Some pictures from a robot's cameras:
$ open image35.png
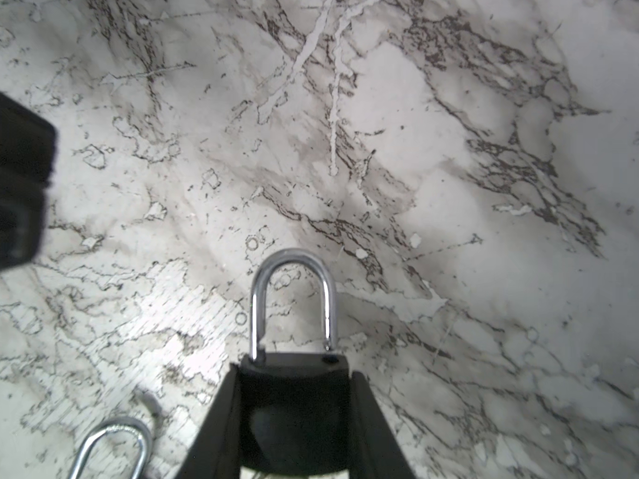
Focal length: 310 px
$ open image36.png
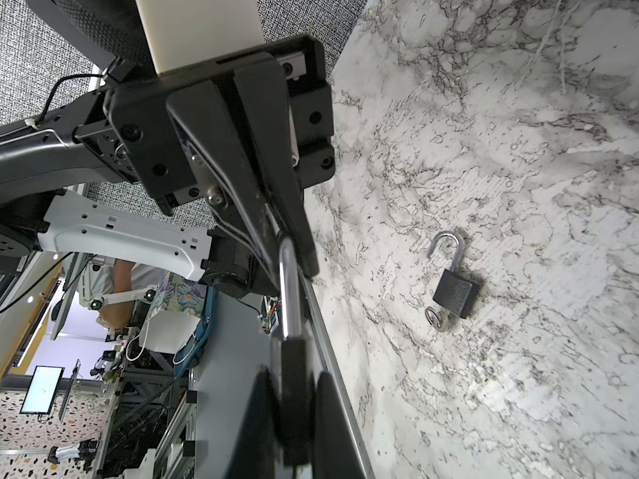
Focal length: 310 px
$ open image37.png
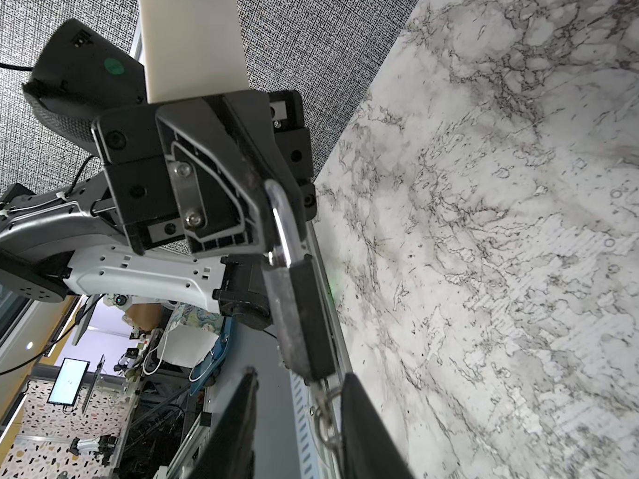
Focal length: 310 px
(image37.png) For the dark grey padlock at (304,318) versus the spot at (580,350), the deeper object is the spot at (580,350).
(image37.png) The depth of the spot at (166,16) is 11.9cm.
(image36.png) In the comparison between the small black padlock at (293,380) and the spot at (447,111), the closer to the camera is the small black padlock at (293,380).
